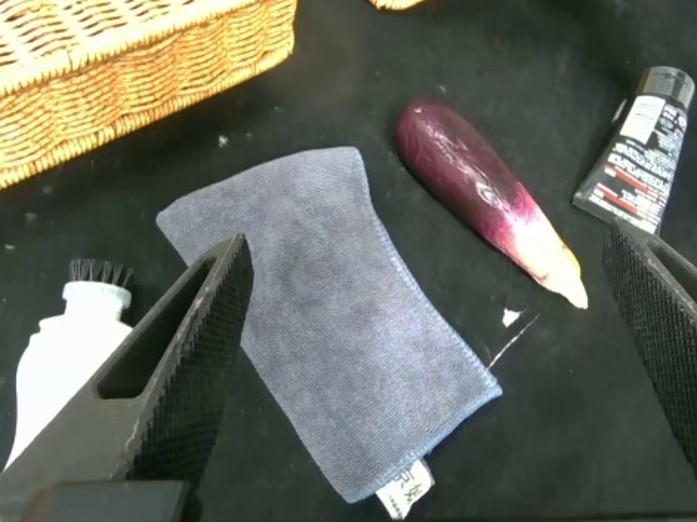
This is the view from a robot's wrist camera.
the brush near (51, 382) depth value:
7.8 in
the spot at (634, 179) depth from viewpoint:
13.0 in
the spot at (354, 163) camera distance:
11.1 in
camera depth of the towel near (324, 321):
9.4 in
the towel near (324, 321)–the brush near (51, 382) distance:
4.5 in
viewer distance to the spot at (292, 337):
9.1 in
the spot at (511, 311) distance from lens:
11.5 in
